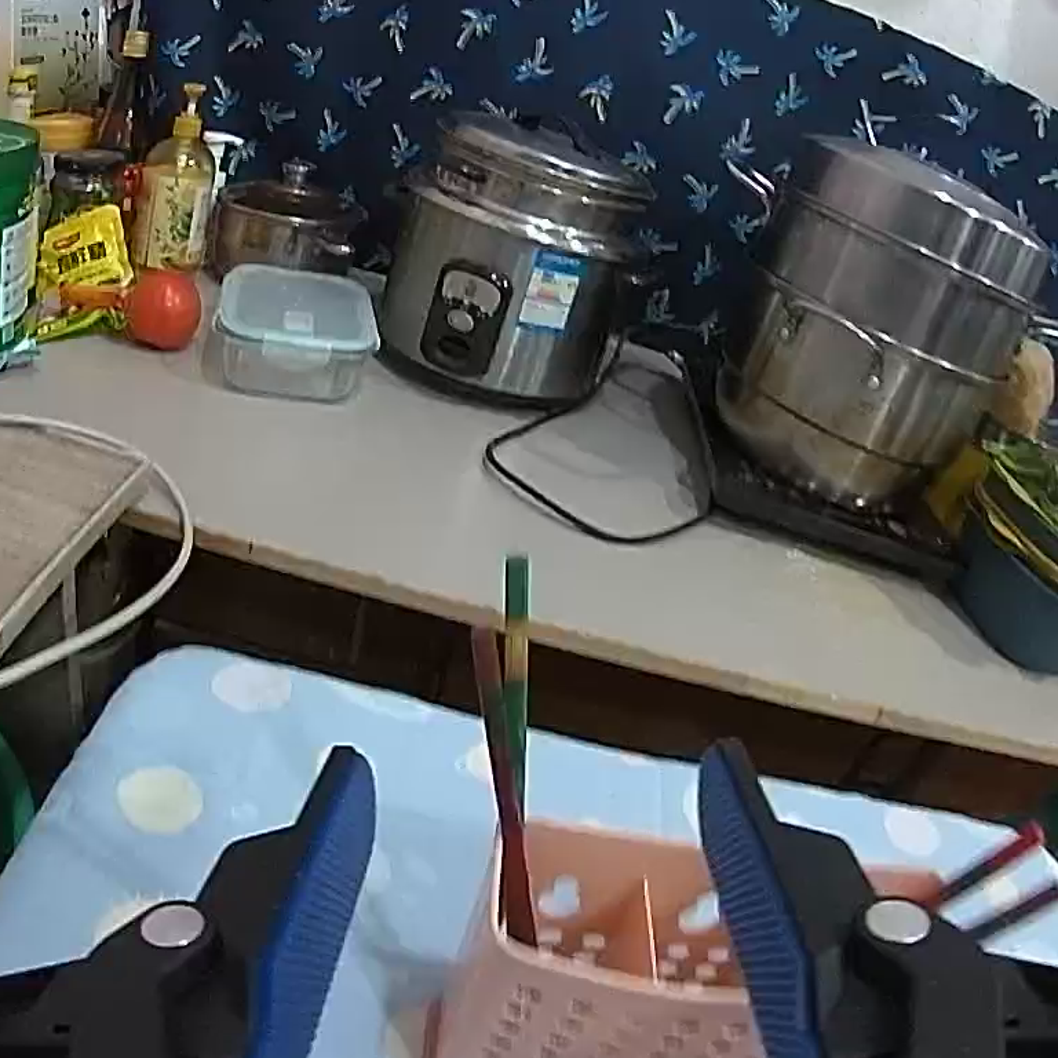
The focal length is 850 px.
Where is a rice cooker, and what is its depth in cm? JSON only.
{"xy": [513, 280], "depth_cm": 74.3}
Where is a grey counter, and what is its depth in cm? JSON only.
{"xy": [396, 473], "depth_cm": 67.3}
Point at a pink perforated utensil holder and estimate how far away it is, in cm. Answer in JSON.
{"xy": [602, 1024], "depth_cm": 25.3}
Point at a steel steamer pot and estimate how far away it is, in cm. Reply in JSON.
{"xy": [891, 321], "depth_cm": 66.6}
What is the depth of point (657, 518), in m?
0.73
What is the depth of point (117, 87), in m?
0.77
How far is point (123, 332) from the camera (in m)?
0.74
